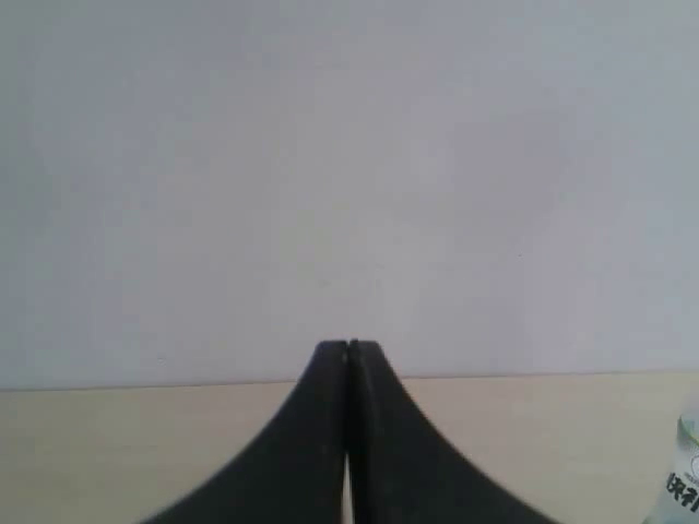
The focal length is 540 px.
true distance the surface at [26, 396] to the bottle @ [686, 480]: 0.60 m.
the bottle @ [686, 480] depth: 0.38 m.
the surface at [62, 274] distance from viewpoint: 0.52 m.
